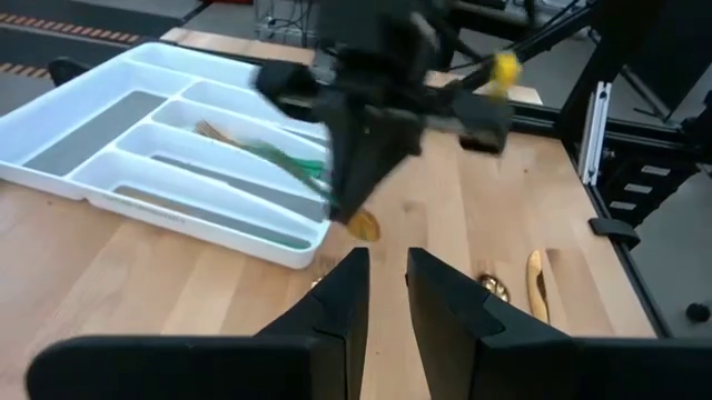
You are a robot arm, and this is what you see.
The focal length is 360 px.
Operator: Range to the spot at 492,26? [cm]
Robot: 85.0 cm.
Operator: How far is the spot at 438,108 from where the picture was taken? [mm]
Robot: 227 mm.
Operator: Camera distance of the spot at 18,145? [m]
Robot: 0.397 m.
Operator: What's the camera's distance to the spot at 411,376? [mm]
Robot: 304 mm.
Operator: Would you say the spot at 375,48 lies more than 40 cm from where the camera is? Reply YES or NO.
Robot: NO.
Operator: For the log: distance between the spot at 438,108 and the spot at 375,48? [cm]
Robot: 5.8 cm.
